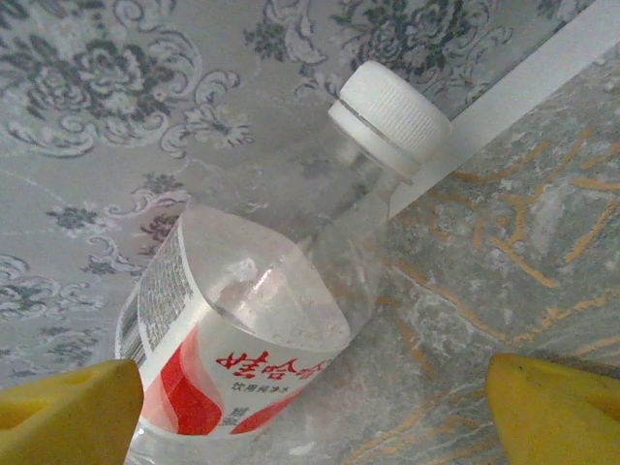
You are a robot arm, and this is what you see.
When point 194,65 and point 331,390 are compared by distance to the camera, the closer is point 194,65.
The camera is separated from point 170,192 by 5.2 inches.
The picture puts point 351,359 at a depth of 5.3 inches.
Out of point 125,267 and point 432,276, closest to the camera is point 432,276.
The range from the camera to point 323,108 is 4.8 inches.
